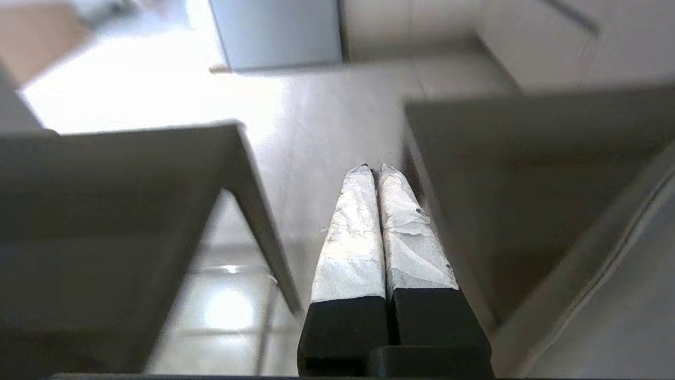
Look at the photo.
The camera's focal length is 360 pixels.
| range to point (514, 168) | 391 mm |
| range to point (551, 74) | 1233 mm |
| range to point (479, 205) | 358 mm |
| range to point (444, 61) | 1890 mm |
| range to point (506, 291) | 286 mm |
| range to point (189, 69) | 2043 mm |
